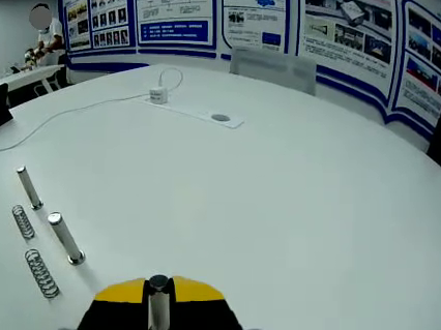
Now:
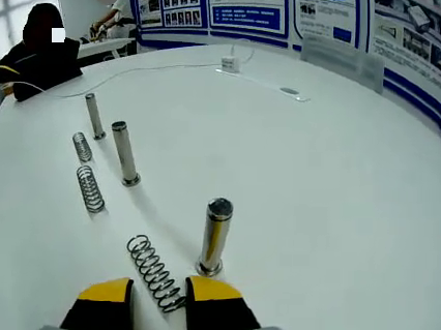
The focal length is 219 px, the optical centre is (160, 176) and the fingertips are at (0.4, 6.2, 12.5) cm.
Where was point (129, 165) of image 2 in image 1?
[72, 245]
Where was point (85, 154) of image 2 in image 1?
[27, 230]
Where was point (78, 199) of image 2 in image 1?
[31, 282]
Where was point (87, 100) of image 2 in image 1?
[18, 173]
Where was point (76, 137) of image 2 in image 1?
[15, 209]
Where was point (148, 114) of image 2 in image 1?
[81, 163]
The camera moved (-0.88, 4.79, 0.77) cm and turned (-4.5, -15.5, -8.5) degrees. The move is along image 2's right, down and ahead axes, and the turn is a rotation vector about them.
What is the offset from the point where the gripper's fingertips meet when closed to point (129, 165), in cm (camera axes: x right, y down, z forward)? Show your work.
In image 1: (72, 245)
Lens distortion: too large to triangulate
Estimated depth ≈ 18.1 cm
Right of the camera = (x − centre x) × depth ÷ focal length = (129 − 160) × 18.1 ÷ 219 = -2.6 cm
Down from the camera = (y − centre y) × depth ÷ focal length = (165 − 176) × 18.1 ÷ 219 = -0.9 cm
Offset = (right, down, depth) − fingertips = (-2.6, -0.9, 18.1) − (0.4, 6.2, 12.5) = (-3.0, -7.1, 5.6) cm
Is that point where the fingertips would close? no
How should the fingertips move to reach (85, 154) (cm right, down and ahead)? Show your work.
In image 1: (27, 230)
Lens distortion: too large to triangulate
Estimated depth ≈ 22.7 cm
Right of the camera ≈ -8.2 cm
Down from the camera ≈ -2.4 cm
Offset = (right, down, depth) − fingertips = (-8.2, -2.4, 22.7) − (0.4, 6.2, 12.5) = (-8.6, -8.6, 10.2) cm
Is that point where the fingertips would close? no
